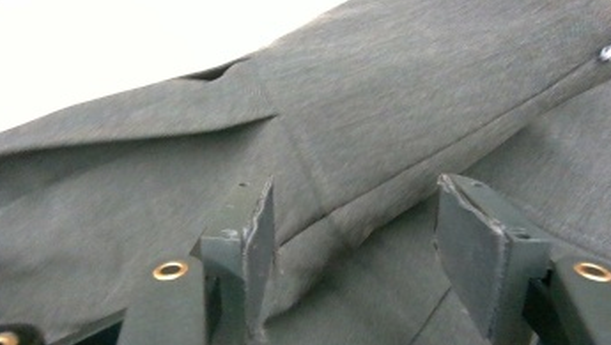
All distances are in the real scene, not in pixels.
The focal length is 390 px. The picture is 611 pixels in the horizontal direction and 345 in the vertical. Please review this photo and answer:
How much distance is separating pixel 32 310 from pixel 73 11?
0.219 meters

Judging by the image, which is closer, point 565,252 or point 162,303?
point 162,303

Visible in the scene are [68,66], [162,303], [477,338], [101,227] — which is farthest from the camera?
[68,66]

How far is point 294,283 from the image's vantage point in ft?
0.484

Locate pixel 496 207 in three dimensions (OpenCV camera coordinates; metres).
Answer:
(0.039, 0.007, 0.077)

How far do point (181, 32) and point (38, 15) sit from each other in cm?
12.6

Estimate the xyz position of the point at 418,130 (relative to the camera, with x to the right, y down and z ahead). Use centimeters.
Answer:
(4.5, -1.7, 15.2)

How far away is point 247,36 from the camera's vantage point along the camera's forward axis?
0.812 feet

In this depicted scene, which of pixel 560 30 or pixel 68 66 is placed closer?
pixel 560 30

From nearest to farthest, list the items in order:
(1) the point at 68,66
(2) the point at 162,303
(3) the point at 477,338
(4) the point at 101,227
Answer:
(2) the point at 162,303
(3) the point at 477,338
(4) the point at 101,227
(1) the point at 68,66

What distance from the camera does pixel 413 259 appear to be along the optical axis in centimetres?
15.7

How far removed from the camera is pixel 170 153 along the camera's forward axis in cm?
19.3

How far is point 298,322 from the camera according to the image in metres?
0.152

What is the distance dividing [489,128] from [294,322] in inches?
4.29

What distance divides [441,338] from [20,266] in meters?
0.192

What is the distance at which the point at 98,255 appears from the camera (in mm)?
184

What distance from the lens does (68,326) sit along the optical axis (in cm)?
16.9

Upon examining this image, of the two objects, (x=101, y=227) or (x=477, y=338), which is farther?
(x=101, y=227)

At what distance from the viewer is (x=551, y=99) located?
154 millimetres

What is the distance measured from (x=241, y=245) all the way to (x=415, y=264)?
106 millimetres

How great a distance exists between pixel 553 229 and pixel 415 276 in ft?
0.204

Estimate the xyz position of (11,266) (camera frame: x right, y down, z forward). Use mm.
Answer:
(-139, 44, 186)

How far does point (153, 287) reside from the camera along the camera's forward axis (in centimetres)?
6.4
